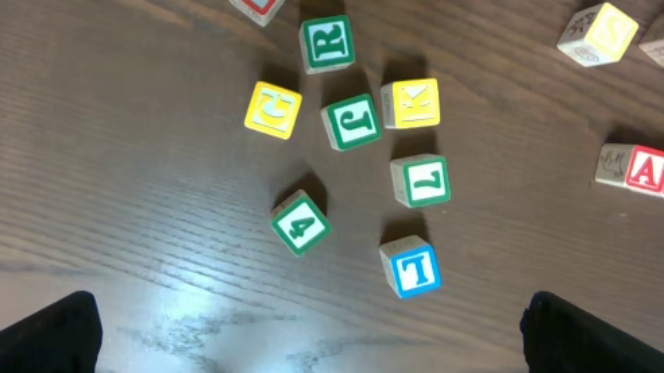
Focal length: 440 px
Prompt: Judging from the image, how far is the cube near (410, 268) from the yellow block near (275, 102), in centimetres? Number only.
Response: 14.1

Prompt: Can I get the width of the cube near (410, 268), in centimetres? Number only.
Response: 3.5

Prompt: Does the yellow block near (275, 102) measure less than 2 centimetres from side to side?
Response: No.

